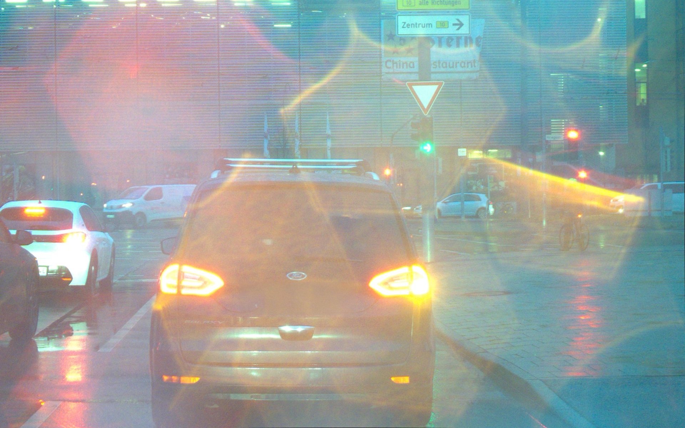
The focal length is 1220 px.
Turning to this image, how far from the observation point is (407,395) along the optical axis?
717cm

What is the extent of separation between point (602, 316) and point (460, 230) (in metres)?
7.47

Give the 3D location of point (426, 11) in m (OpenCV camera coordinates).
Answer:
(1.88, -4.30, 26.68)

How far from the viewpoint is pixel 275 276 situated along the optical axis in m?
7.18

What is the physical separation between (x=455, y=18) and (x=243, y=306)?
20336mm

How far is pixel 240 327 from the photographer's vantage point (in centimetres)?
716

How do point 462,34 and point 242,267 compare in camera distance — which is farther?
point 462,34

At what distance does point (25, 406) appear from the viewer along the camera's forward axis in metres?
9.23

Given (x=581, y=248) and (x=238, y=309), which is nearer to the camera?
(x=238, y=309)

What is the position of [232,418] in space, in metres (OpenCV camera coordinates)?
(-0.63, 1.21, 7.14)

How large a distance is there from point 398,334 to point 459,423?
2.07 feet

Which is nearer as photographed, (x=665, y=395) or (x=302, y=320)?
(x=302, y=320)

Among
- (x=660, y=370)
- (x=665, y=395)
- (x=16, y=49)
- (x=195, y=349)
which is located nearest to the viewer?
(x=195, y=349)

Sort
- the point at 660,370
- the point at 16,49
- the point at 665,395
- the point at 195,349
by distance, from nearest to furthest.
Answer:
1. the point at 195,349
2. the point at 665,395
3. the point at 660,370
4. the point at 16,49

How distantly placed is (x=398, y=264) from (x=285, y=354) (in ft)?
2.77

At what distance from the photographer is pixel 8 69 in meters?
25.5

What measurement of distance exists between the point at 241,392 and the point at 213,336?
1.20 ft

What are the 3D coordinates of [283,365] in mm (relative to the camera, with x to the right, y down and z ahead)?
(-329, 895, 7068)

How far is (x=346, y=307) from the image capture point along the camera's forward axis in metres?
7.12

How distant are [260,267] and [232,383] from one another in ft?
2.28

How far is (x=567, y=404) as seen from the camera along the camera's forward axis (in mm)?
9052

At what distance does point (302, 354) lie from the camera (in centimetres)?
713

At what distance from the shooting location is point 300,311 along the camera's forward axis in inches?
279
